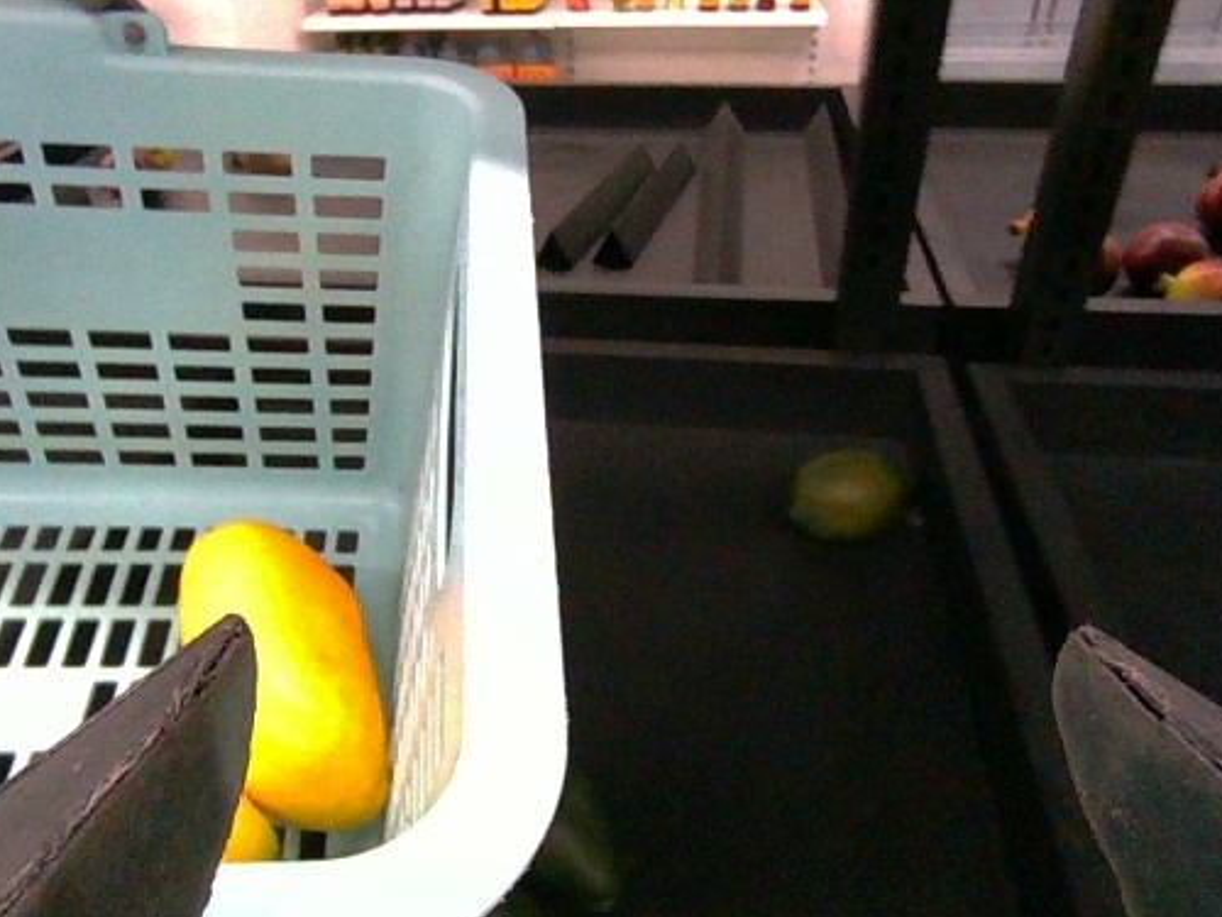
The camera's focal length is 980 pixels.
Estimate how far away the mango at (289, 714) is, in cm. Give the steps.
Physical size ≈ 10.2 cm
Endpoints: (251, 522), (313, 829)
Size in the image = √((313 − 251)² + (829 − 522)²) = 313 px
Depth = focal length × physical size ÷ size in the image = 980 × 10.2 ÷ 313 = 31.9 cm
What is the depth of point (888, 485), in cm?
71.0
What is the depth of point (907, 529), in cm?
73.1
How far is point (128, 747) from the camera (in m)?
0.077
